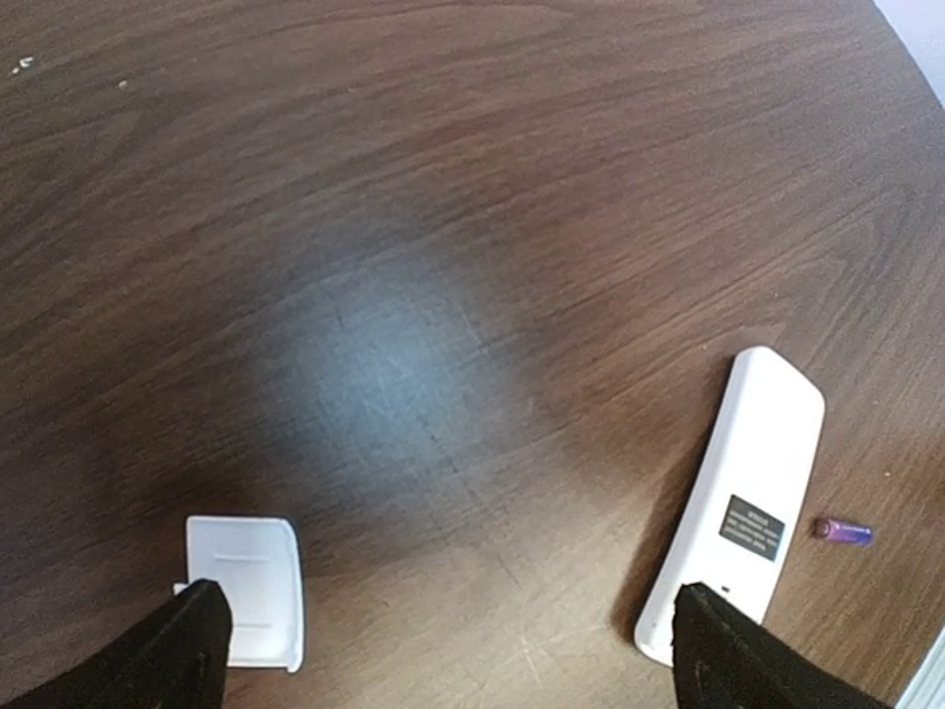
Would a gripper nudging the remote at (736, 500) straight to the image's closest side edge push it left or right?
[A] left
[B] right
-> B
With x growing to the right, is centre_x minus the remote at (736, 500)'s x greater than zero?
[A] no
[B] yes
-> A
